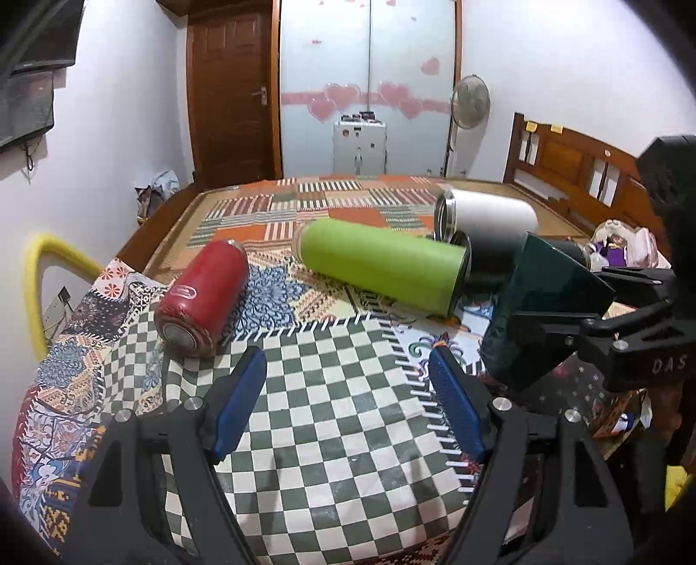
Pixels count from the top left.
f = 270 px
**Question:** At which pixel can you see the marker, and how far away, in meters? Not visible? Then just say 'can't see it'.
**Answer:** can't see it

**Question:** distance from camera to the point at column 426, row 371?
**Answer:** I'd say 0.190 m.

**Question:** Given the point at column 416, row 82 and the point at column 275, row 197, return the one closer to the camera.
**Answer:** The point at column 275, row 197 sits closer.

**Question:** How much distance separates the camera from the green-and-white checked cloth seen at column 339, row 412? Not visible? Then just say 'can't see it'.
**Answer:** Estimated at 0.164 m.

